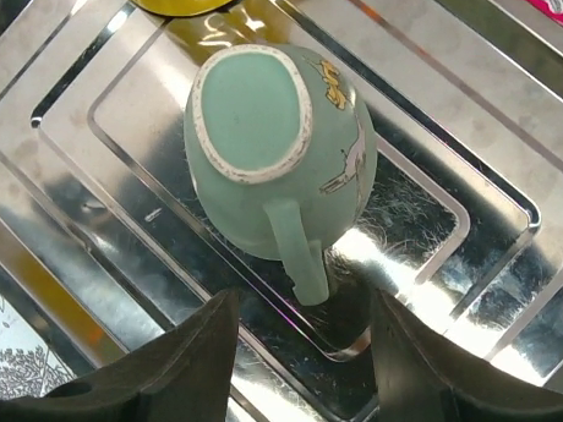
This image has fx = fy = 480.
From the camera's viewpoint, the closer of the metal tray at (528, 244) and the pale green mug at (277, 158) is the pale green mug.
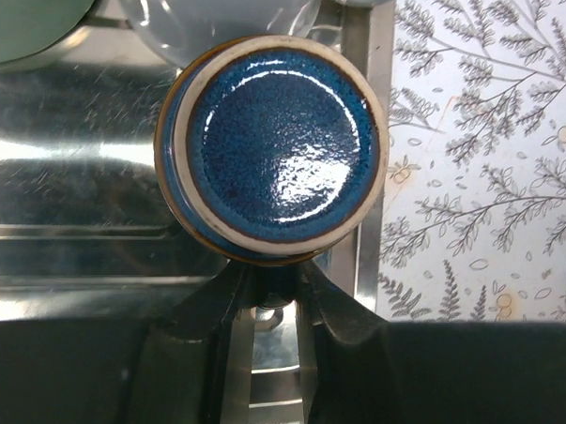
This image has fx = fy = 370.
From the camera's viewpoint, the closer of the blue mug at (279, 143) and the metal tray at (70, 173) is the blue mug.
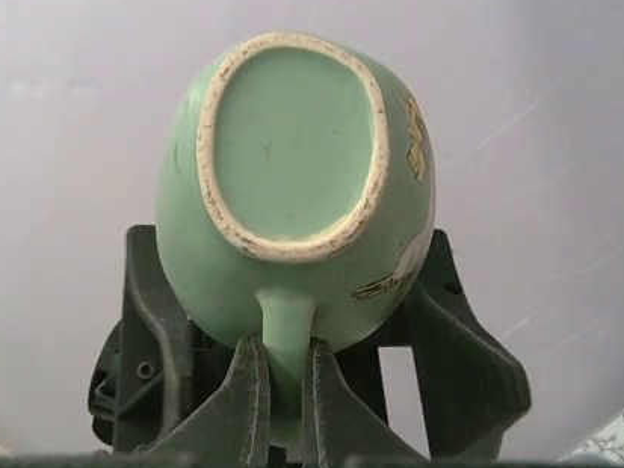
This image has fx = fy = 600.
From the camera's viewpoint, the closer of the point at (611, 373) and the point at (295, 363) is the point at (295, 363).
